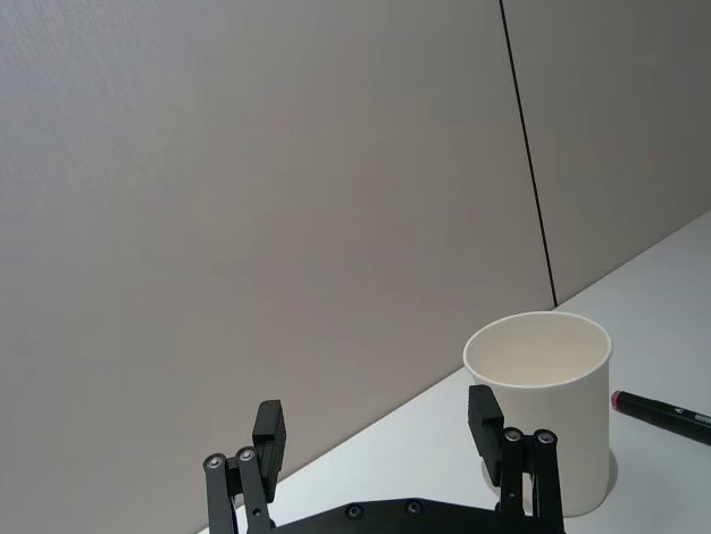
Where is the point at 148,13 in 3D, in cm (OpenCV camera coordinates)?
(-14.0, -17.2, 29.8)

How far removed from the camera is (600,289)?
53.7 centimetres

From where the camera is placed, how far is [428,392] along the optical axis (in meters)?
0.450

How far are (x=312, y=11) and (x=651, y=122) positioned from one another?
46.5 cm

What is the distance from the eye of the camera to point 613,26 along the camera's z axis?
0.503 metres

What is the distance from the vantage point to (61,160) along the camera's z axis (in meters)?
0.290

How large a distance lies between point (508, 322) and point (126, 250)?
275 mm

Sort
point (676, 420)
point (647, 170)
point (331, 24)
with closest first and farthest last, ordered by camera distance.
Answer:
point (676, 420) → point (331, 24) → point (647, 170)

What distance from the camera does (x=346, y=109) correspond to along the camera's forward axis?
0.375m

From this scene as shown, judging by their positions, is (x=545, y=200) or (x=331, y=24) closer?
(x=331, y=24)

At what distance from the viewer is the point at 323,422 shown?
41.0cm

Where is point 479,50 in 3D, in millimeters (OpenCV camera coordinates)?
(121, -210, 427)

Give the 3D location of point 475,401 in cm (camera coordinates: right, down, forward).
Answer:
(4.6, 5.2, 17.1)

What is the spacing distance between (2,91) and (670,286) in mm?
636

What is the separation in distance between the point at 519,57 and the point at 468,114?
0.290ft

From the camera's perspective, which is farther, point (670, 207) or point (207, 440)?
point (670, 207)

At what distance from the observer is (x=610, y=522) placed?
0.279 metres

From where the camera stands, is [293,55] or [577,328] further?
[293,55]

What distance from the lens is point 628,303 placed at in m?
0.495

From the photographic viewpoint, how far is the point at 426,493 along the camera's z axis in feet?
1.119

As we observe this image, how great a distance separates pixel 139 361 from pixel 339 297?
166 millimetres

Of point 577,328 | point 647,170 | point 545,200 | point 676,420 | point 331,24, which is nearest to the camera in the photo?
point 577,328

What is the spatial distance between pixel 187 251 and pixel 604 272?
0.502 m
